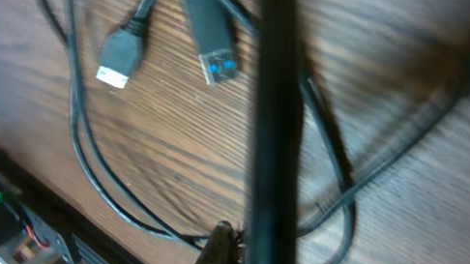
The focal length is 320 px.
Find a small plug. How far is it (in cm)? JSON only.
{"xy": [121, 57], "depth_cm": 15.0}
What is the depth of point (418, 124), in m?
0.099
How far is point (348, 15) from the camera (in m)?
0.095
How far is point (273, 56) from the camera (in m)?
0.108
